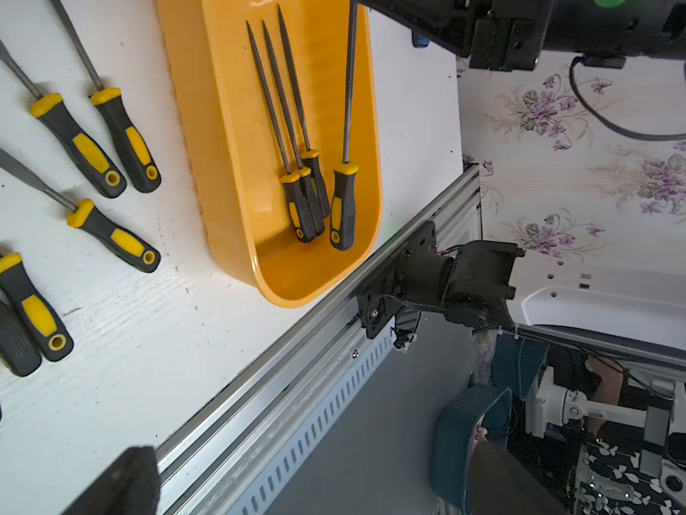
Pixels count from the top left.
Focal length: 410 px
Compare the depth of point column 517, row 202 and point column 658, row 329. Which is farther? point column 517, row 202
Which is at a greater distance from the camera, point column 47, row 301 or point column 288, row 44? point column 288, row 44
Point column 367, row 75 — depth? 34.6 cm
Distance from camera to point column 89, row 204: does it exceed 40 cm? no
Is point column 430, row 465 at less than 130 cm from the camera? yes
